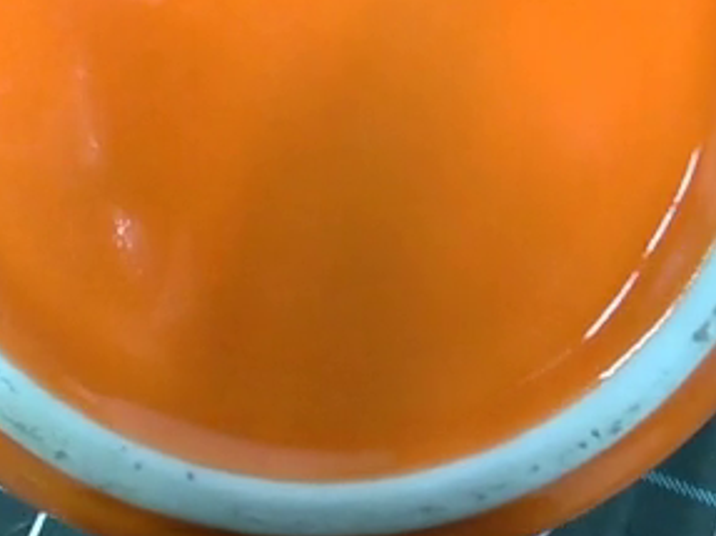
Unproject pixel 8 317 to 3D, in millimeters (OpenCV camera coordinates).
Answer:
(-29, 4, 79)

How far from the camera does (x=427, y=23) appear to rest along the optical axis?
83mm

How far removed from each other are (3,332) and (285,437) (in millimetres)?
24

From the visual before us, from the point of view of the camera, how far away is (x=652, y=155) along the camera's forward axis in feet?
0.272

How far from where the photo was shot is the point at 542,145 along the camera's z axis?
0.273 feet

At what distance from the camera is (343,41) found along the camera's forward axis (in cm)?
8.2

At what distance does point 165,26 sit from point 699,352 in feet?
0.168

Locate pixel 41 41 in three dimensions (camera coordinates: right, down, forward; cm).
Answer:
(-2.7, -1.9, 8.2)

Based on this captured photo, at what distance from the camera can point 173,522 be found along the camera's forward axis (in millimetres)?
79

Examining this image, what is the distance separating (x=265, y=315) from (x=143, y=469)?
0.053ft

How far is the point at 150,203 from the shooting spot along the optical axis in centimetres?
8.3

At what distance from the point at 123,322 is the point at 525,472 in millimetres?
35

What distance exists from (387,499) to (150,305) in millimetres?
26

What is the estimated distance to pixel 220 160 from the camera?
0.083 meters

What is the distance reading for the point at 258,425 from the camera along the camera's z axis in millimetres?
81

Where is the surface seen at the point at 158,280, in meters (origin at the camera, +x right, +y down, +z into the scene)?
(-0.017, 0.001, 0.083)

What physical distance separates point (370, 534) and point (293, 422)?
0.037ft

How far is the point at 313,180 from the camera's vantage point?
0.269ft
